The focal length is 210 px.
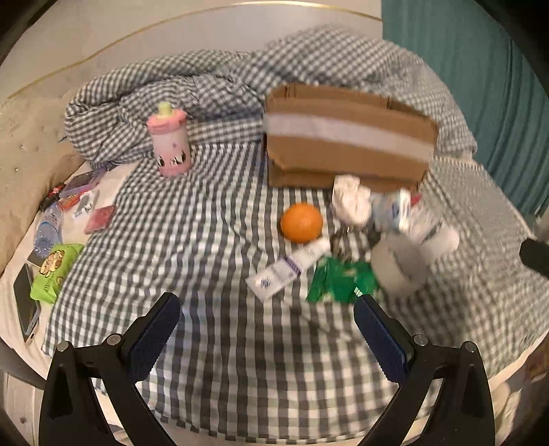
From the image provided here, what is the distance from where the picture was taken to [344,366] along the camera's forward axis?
165 mm

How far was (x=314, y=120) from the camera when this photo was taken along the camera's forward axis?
0.244 metres

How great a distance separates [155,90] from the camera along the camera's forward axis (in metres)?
0.389

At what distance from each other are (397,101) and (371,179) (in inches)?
9.37

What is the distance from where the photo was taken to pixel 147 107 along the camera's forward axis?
413 mm

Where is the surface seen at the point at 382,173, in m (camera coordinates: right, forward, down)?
(0.179, 0.282, -0.094)

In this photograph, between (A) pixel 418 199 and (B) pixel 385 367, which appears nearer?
(B) pixel 385 367

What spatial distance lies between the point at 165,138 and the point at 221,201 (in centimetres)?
18.7

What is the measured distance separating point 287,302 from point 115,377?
0.191m

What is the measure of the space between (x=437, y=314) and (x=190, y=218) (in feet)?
1.236

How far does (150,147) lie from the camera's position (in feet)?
1.480

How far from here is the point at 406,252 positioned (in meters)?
0.221

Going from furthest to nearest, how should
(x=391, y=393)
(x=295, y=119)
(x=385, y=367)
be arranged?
1. (x=295, y=119)
2. (x=391, y=393)
3. (x=385, y=367)

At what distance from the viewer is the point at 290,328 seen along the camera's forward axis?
7.72 inches

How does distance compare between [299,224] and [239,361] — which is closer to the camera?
[239,361]

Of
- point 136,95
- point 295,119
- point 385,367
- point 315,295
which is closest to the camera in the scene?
point 385,367

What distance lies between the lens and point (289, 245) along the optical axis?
0.892 ft

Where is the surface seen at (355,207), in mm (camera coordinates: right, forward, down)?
(125, 278, -38)

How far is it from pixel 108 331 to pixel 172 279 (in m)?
0.115

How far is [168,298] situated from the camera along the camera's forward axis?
0.092 meters

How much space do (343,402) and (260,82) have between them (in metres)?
0.549

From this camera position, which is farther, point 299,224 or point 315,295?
point 299,224

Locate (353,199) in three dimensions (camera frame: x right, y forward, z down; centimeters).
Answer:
(12.4, 28.3, -5.1)
